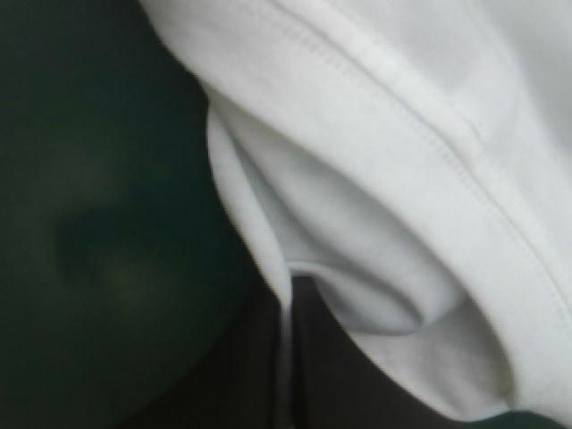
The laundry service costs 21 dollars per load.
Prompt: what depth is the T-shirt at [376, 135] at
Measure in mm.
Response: 87 millimeters.

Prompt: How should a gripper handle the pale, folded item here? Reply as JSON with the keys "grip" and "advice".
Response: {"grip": "gentle pinch", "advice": "Grasp a folded edge and lift slowly so it does not snag or slip."}

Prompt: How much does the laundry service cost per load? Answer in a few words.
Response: 21 dollars per load

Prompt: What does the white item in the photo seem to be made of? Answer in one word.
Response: Fabric

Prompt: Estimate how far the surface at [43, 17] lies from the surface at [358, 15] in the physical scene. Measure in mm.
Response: 64 millimeters.

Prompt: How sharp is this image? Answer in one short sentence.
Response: The image is soft and blurry.

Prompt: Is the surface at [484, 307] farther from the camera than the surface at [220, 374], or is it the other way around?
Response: The surface at [484, 307].

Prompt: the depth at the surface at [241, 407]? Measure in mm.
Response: 63 millimeters.

